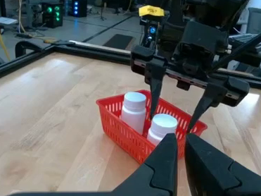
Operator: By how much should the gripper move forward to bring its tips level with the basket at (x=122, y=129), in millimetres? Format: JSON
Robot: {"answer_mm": 208}
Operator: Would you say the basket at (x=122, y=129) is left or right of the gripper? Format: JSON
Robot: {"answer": "left"}
